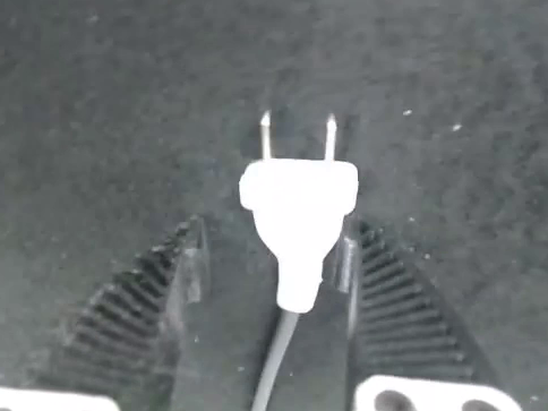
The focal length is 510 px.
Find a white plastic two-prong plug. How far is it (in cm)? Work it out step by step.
Position in the image: (300, 202)
Edges: (238, 191), (341, 228)
Size in pixels = sqrt((341 - 238)**2 + (228 - 191)**2) = 109 px
Actual size ~ 2.4 cm
Depth = focal length * actual size / size in pixels = 510 * 2.4 / 109 = 11.2 cm
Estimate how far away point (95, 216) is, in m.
0.121
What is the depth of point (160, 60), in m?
0.106
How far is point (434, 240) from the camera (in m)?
0.124
